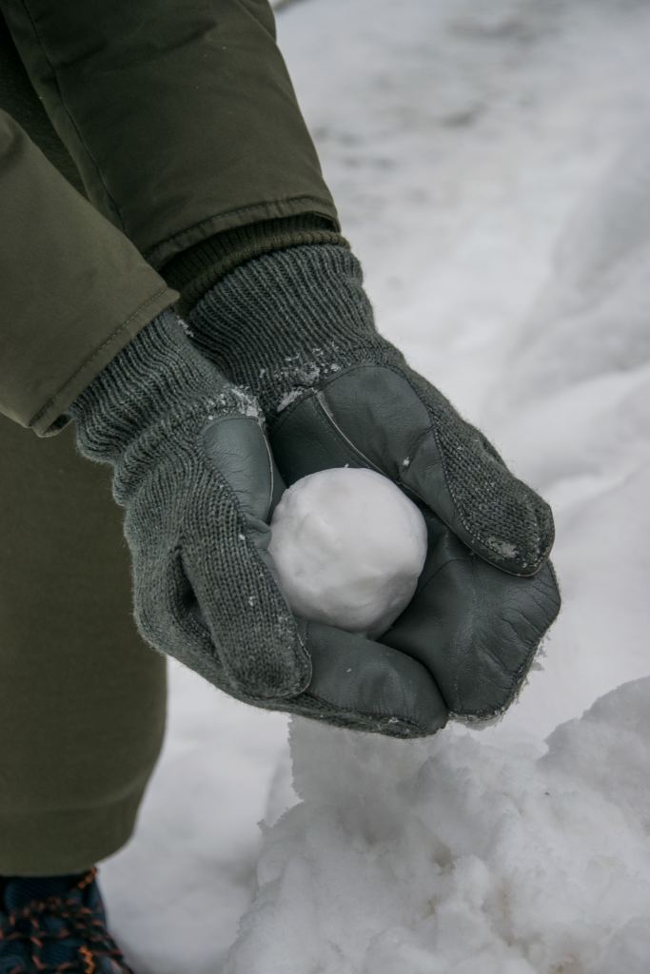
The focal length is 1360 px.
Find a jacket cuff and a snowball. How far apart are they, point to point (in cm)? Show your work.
Jacket cuff: pixel (241, 250), depth ≈ 68.5 cm
Snowball: pixel (347, 549), depth ≈ 63.1 cm
Offset across the image ≈ 15.7 cm
Depth offset = 68.5 − 63.1 = 5.4 cm
Distance = √(offset across the image² + depth offset²) = √(15.7² + 5.4²) = 16.6 cm
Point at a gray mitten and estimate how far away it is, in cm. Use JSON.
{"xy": [407, 443], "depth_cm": 64.5}
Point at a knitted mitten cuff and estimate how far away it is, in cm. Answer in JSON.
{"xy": [289, 322], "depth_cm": 67.5}
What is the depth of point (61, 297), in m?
0.605
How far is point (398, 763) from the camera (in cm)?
68.0
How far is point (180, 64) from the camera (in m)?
0.689
